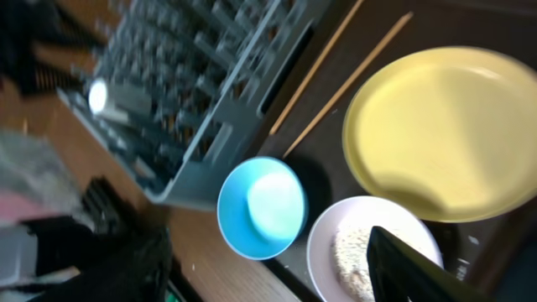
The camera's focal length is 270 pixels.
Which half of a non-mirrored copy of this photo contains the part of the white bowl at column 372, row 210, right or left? right
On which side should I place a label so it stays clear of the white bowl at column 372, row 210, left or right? left
